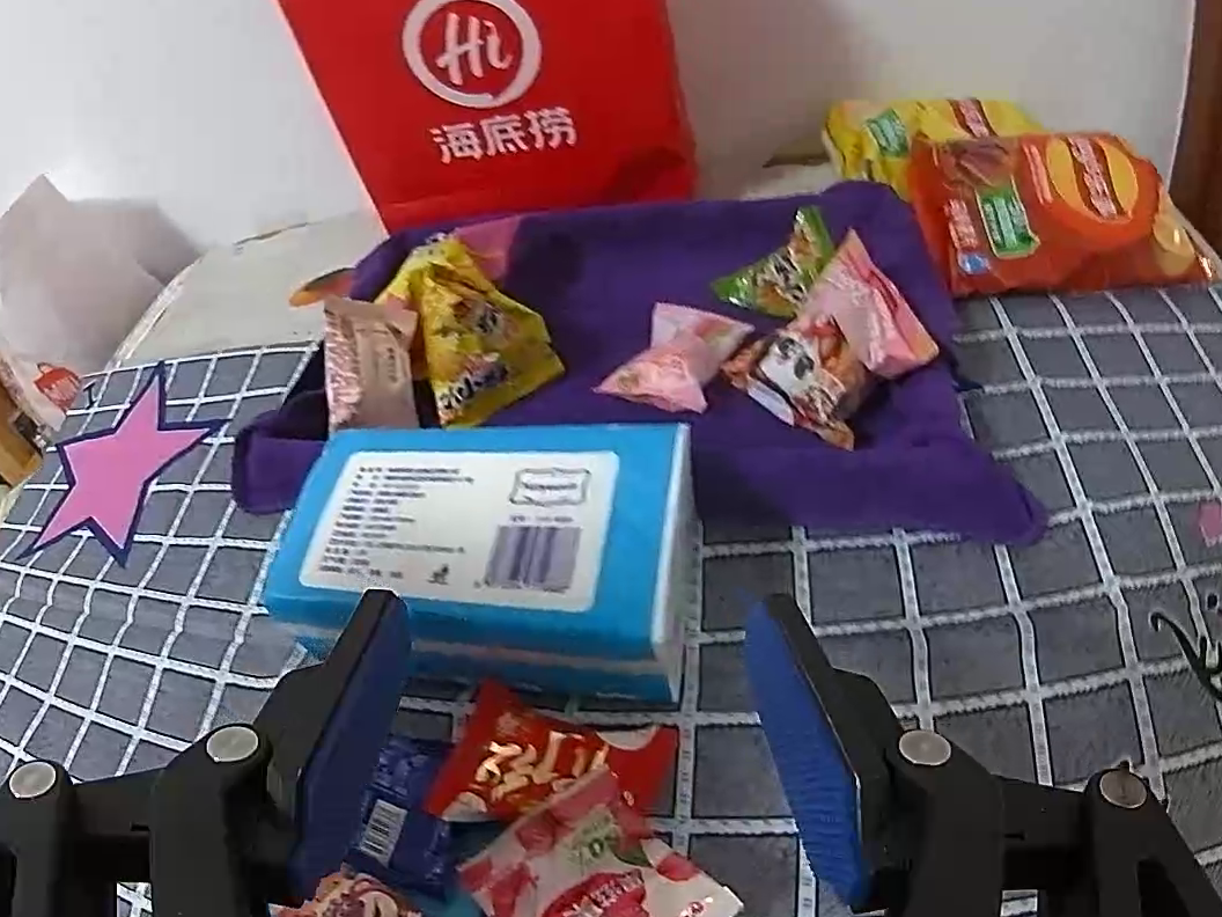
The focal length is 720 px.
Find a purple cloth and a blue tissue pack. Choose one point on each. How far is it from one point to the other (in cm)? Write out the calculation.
Purple cloth: pixel (594, 271), depth: about 43.4 cm
Blue tissue pack: pixel (536, 554), depth: about 23.4 cm
Gap in the image plane: about 14.0 cm
Depth gap = 43.4 - 23.4 = 20.0 cm
Distance = sqrt(gap in the image plane^2 + depth gap^2) = sqrt(14.0^2 + 20.0^2) = 24.4 cm
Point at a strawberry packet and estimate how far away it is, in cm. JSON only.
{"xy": [600, 909], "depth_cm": 17.8}
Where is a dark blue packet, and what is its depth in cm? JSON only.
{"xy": [400, 845], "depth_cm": 21.2}
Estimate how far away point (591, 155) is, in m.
0.433
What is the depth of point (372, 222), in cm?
59.1
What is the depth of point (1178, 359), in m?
0.287
